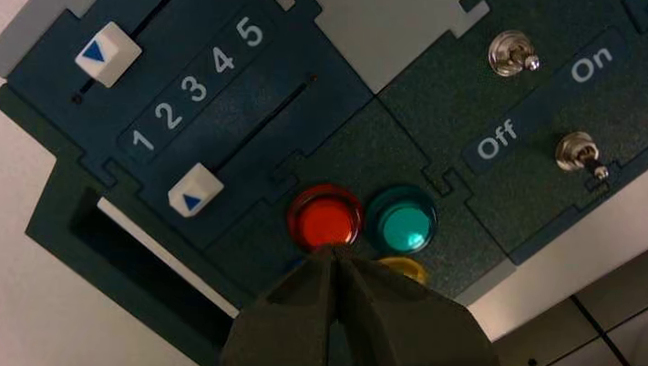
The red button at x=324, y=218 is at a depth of 16.4 cm.
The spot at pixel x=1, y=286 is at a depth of 26.2 cm.
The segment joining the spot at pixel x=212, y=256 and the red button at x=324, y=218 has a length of 5.3 cm.
